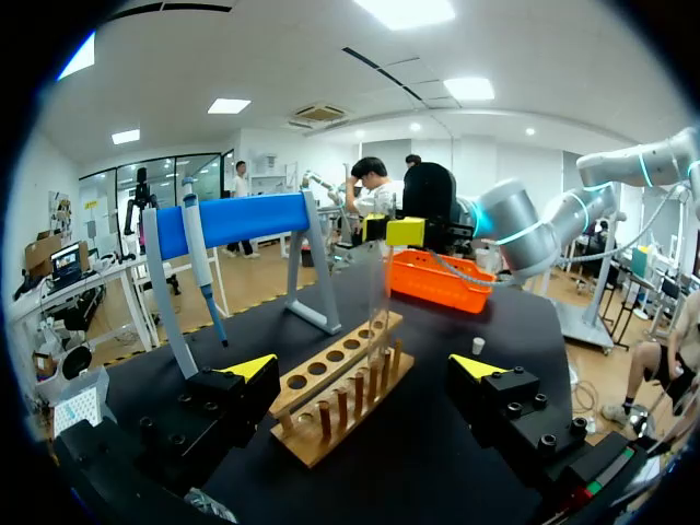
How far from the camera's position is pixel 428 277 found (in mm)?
563

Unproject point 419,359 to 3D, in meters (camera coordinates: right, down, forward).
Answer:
(0.101, 0.149, 0.377)

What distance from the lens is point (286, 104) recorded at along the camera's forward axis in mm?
2902

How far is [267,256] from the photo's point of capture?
12.077 ft

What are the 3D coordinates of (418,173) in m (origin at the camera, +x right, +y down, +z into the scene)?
(0.074, -0.130, 0.274)

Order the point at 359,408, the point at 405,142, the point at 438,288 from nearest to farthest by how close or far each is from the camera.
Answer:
the point at 359,408, the point at 438,288, the point at 405,142

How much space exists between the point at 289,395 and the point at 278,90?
3641 millimetres

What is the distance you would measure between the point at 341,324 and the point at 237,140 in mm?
5053

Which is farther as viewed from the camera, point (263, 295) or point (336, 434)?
point (263, 295)

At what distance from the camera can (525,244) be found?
31.0cm

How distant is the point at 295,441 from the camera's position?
208 millimetres

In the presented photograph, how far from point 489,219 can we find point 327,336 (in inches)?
14.51

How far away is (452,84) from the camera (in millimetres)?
2028

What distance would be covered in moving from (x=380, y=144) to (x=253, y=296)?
16.860 ft

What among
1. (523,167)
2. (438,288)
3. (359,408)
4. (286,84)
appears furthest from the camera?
(523,167)

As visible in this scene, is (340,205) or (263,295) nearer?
(263,295)

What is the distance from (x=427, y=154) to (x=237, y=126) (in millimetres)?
4301

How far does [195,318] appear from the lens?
1778 millimetres

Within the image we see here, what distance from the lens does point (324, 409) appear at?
7.84 inches

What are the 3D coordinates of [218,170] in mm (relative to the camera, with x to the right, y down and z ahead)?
(-3543, -2573, 4531)

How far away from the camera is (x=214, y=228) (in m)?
0.28

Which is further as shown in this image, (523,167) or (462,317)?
(523,167)

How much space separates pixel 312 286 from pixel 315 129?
510.3 centimetres
